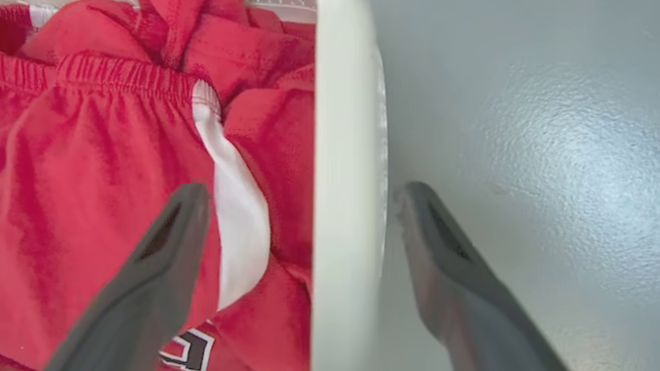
The surface at 223,369 and the surface at 258,354 sit about 3.2 centimeters from each other.
From where the picture was taken, the surface at 36,311 is about 17.2 centimeters away.
The camera sees the surface at 627,258 at a depth of 20.6 centimeters.
In the comparison between the surface at 223,369 and the surface at 80,228, the closer to the camera is the surface at 80,228.
